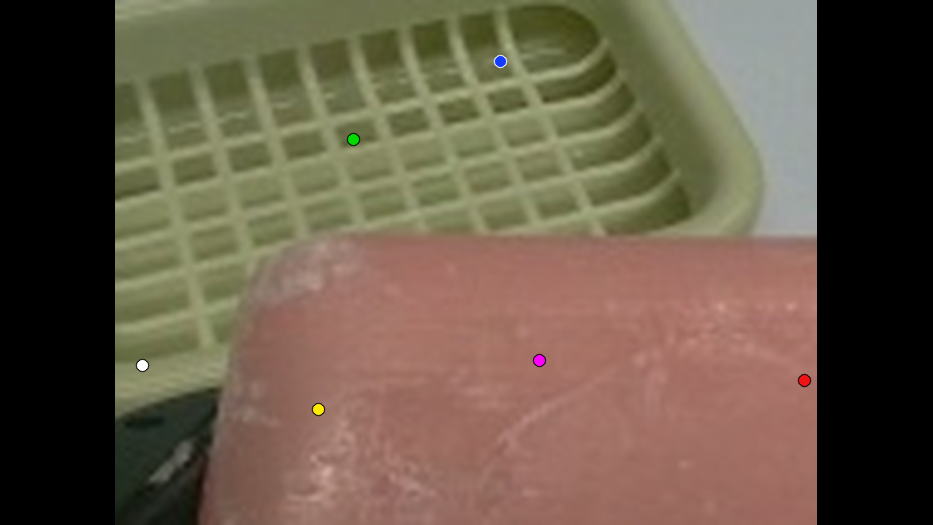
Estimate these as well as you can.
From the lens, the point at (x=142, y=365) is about 15 centimetres away.
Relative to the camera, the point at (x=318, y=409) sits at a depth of 8 centimetres.
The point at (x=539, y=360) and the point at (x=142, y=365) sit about 9 centimetres from each other.
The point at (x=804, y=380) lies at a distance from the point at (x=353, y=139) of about 14 centimetres.
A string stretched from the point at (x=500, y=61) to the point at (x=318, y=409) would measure 15 centimetres.
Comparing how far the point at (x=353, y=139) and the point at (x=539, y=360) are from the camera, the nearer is the point at (x=539, y=360).
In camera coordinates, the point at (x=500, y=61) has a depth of 22 centimetres.
